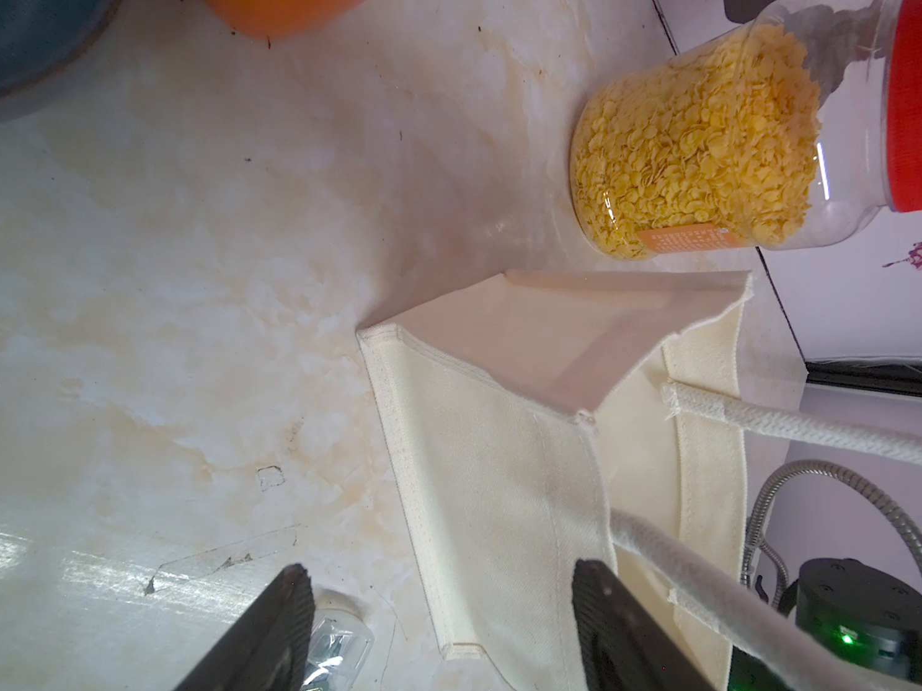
- the jar located at <811, 122> lateral displacement from the gripper axis: right 20.4 centimetres
- the jar located at <811, 122> forward offset from the jaw tips along the approach axis: 19.2 centimetres
- Cam view up-or-down from the tool axis for the jar located at <811, 122>: up
